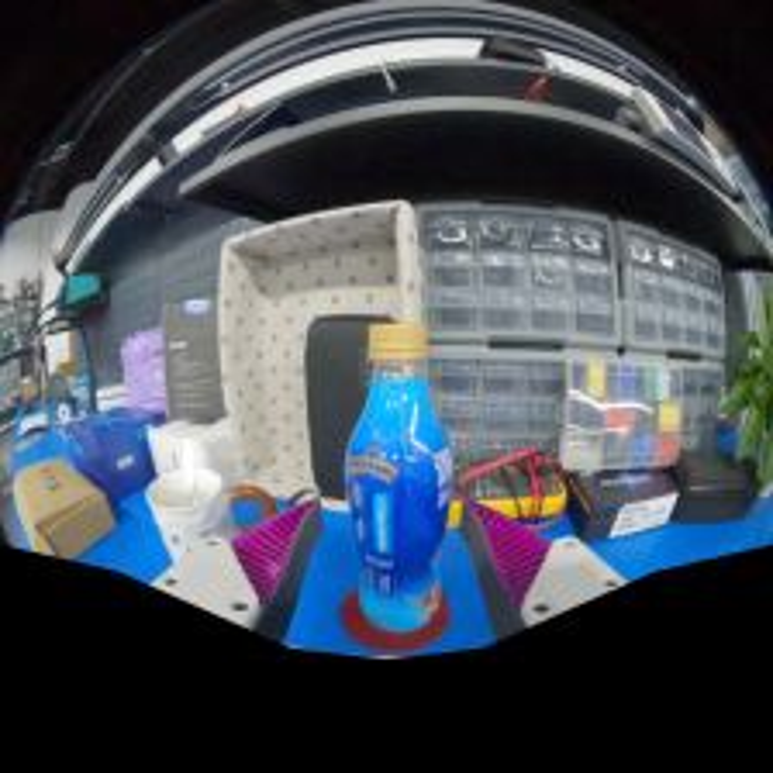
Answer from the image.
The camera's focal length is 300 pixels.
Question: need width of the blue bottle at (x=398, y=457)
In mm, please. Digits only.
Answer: 54

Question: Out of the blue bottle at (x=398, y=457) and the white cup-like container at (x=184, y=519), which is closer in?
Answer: blue bottle

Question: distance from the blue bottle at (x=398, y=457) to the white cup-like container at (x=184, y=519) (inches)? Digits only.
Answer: 7.3

